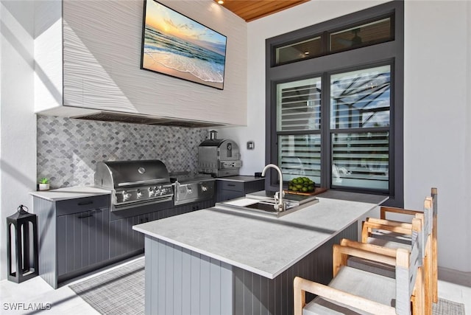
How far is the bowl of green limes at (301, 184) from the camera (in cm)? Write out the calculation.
Opposite edges: (288, 183), (315, 186)
Physical size ≈ 30.1 cm
Size in the image = √((315 − 288)² + (186 − 183)²) = 27 px
Focal length ≈ 280 px
Depth = focal length × physical size ÷ size in the image = 280 × 30.1 ÷ 27 = 312.1 cm
